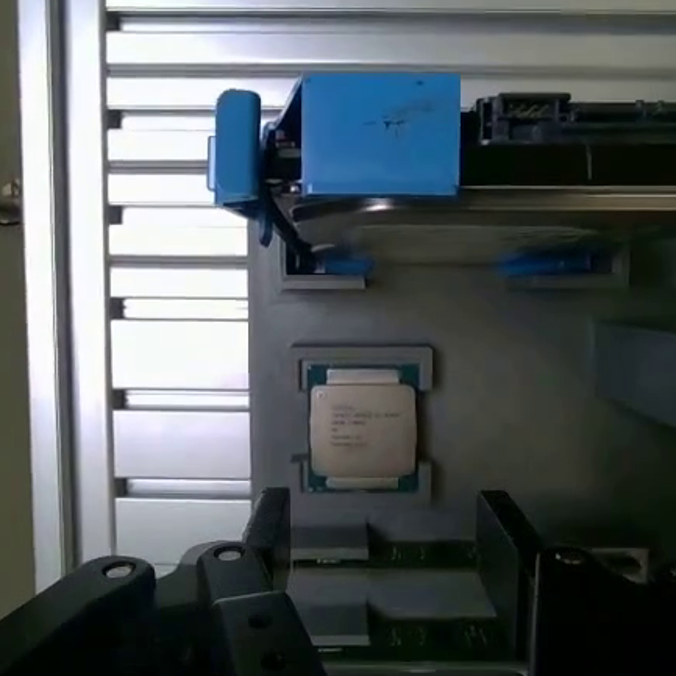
Which side of the fixture is the cpu not on, left or right?
=> right
Suppose the wrist-camera picture is spun 180 degrees. Of the blue bracket or the fixture, which ends up closer to the image's bottom?
=> the blue bracket
Which direction, left or right from the camera's perspective, does the fixture travel if someone pushes it directly toward the cpu?
=> left
Suppose a radar at the camera lens pinged once. Would the echo off the fixture arrive after the echo off the blue bracket?
=> yes
Suppose the blue bracket and the fixture were shifted, keeping their distances from the camera, so it looked straight through both. Which would be in front, the blue bracket or the fixture?
=> the blue bracket
